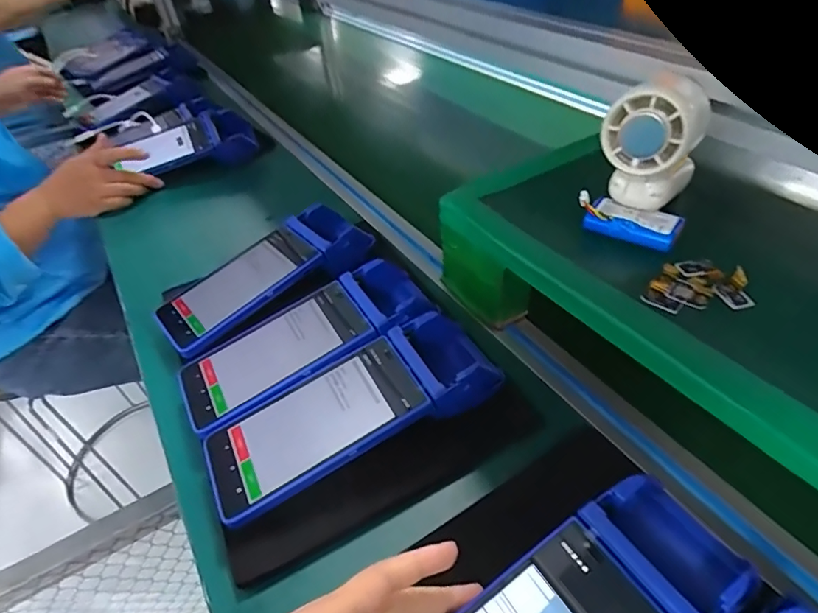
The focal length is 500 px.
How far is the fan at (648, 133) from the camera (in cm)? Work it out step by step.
Endpoints: (657, 73), (657, 210)
Actual size ≈ 9.5 cm
Apparent size = 210 − 73 = 137 px
Depth = focal length × actual size ÷ apparent size = 500 × 9.5 ÷ 137 = 34.7 cm
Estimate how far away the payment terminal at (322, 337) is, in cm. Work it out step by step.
Endpoints: (186, 410), (414, 283)
Actual size ≈ 23.3 cm
Apparent size = √((414 − 186)² + (410 − 283)²) = 261 px
Depth = focal length × actual size ÷ apparent size = 500 × 23.3 ÷ 261 = 44.6 cm
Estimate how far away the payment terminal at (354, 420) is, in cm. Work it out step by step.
Endpoints: (211, 481), (475, 344)
Actual size ≈ 22.7 cm
Apparent size = √((475 − 211)² + (481 − 344)²) = 297 px
Depth = focal length × actual size ÷ apparent size = 500 × 22.7 ÷ 297 = 38.2 cm
